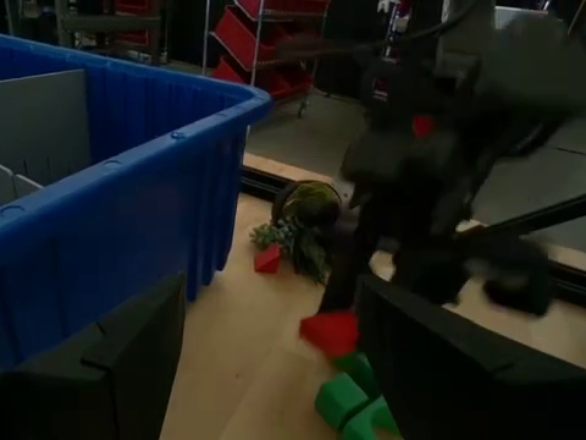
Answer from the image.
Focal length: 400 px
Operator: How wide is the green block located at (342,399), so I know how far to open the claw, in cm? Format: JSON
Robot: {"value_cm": 4.0}
